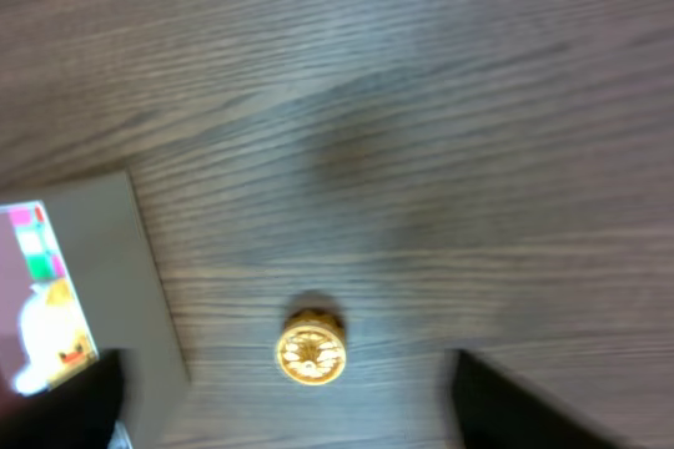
Question: Lateral offset, tool tip to the small yellow wheel-shaped toy? [m] A rough figure will do.
Answer: 0.02 meters right

Question: How far forward of the tool tip is the small yellow wheel-shaped toy, along the tool axis? [m] A rough figure will do.
Answer: about 0.16 meters

